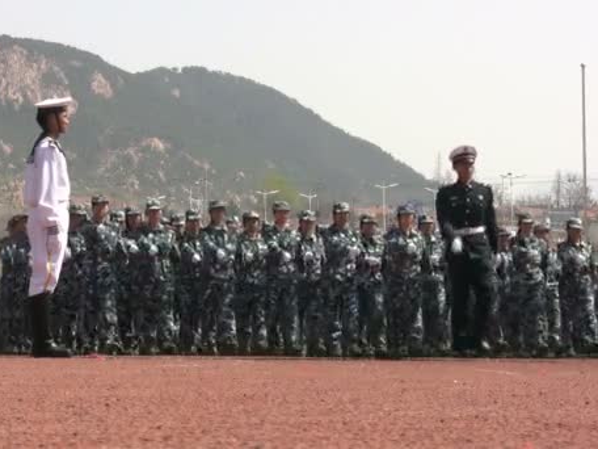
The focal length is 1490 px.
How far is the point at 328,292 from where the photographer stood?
1728 centimetres

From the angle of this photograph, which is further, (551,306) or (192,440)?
(551,306)

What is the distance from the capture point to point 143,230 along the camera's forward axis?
17275mm

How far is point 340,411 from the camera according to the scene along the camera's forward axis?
750 cm

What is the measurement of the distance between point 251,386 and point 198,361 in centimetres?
379

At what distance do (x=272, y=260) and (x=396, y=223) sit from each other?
5.06 ft

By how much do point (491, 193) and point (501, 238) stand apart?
6252 millimetres

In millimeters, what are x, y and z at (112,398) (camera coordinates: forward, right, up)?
(7962, -997, -928)

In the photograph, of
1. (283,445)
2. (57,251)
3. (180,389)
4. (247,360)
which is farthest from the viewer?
(247,360)

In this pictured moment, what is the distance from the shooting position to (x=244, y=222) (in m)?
17.9

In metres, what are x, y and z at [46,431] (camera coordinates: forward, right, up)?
(6.53, -1.10, -0.90)

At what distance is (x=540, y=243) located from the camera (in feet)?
61.2

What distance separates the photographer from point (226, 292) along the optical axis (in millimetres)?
17677

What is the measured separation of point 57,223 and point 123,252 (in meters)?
6.16

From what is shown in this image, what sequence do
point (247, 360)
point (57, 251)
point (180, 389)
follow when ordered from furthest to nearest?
point (247, 360) > point (57, 251) > point (180, 389)

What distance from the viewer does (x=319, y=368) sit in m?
11.6

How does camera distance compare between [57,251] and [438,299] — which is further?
[438,299]

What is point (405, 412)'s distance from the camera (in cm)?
750

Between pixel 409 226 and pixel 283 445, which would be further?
pixel 409 226

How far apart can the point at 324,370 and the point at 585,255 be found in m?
8.53

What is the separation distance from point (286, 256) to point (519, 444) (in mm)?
11314

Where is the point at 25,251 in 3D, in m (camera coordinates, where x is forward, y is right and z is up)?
(17.96, -3.29, -0.32)

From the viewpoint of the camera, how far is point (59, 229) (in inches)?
425
